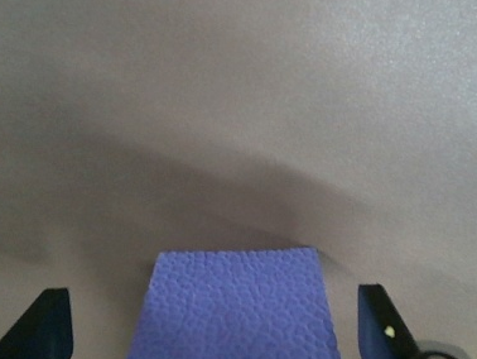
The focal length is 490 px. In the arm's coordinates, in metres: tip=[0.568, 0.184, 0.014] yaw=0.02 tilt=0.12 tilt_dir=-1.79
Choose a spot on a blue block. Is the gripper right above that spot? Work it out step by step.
Blue block: pixel (235, 339)
Spot straight below the gripper: (215, 292)
Offset right in the picture ≈ 0.008 m
Offset up in the picture ≈ 0.001 m
Picture right, in the arm's axes = (cos(yaw), sin(yaw)) = (cos(0.02), sin(0.02)) = (1.000, 0.020)
Picture up, in the arm's axes = (-sin(yaw), cos(yaw)) = (-0.020, 1.000)
Move = offset right * picture right + offset up * picture up = 0.008 * (1.000, 0.020) + 0.001 * (-0.020, 1.000) = (0.008, 0.001) m
New position = tip + move = (0.568, 0.184) + (0.008, 0.001) = (0.576, 0.185) m
Distance to move = sqrt(0.008^2 + 0.001^2) = 0.008 m
Lined up (within 0.02 m)? 0.008 < 0.02, so yes
